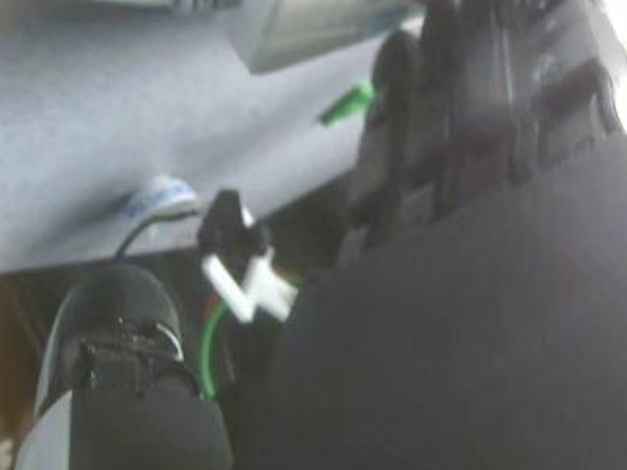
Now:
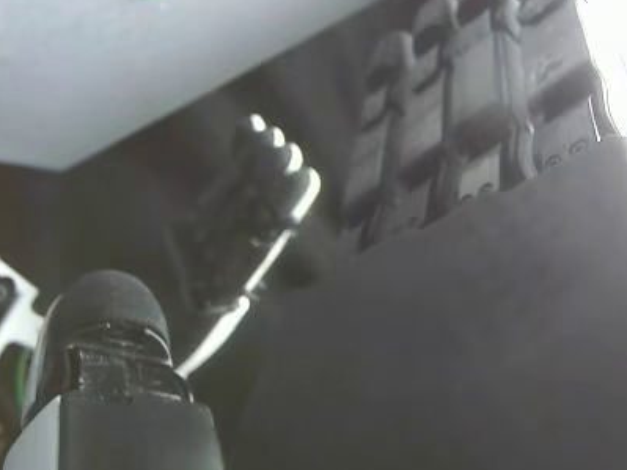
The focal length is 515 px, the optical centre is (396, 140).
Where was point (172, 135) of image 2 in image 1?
[312, 210]
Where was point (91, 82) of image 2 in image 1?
[259, 185]
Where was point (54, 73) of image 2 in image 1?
[232, 186]
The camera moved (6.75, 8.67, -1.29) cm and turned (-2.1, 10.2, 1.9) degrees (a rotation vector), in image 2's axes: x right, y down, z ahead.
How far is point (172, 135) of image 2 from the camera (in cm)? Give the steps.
Same point in image 1: (312, 210)
Lens distortion: small
Without the rotation = (312, 210) rotated by (2.1, -10.2, -1.9) degrees = (217, 198)
Shift in y = 198 - 135 = 63 px
Pixels from centre = 198 - 140 = 58 px
Depth = (focal length × move down - pixels from centre × move ahead) / shift = (515 × 8.67 - 58 × (-1.29)) / 63 = (4465.05 - (-74.82)) / 63 = 4539.87 / 63 = 72.1 cm
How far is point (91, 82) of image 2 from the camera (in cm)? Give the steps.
Same point in image 1: (259, 185)
Lens distortion: small
Without the rotation = (259, 185) rotated by (2.1, -10.2, -1.9) degrees = (157, 175)
Shift in y = 175 - 82 = 93 px
Pixels from centre = 175 - 140 = 35 px
Depth = (focal length × move down - pixels from centre × move ahead) / shift = (515 × 8.67 - 35 × (-1.29)) / 93 = (4465.05 - (-45.15)) / 93 = 4510.2 / 93 = 48.5 cm
